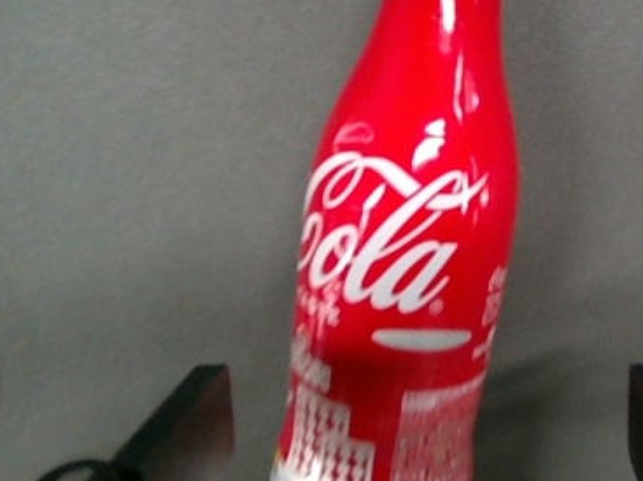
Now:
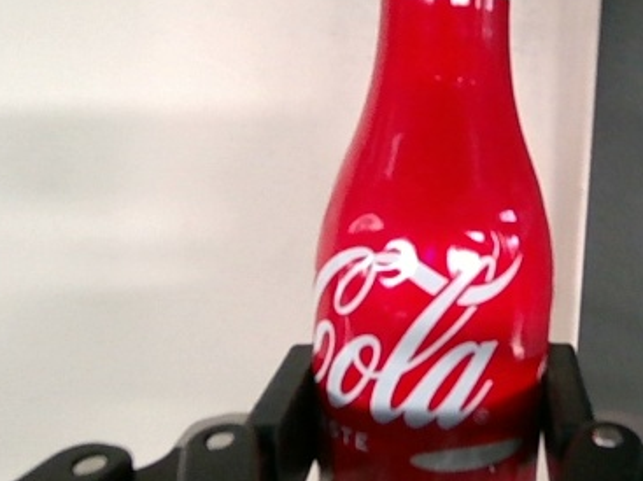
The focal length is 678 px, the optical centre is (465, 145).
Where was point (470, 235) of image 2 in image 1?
moved
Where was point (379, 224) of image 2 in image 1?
moved
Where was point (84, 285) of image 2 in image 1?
out of view
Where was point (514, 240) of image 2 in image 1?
moved
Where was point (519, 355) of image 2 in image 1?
moved
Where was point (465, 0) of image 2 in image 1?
moved
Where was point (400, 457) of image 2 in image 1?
moved
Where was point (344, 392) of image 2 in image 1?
moved
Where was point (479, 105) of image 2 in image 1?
moved
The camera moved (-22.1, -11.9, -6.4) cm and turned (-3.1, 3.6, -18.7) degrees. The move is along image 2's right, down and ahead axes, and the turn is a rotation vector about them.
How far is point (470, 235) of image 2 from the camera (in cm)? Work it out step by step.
Same point in image 1: it moved, so can't triangulate
Depth by eye ≈ 12.4 cm
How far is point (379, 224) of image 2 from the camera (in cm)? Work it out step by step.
Same point in image 1: it moved, so can't triangulate
Depth by eye ≈ 12.5 cm
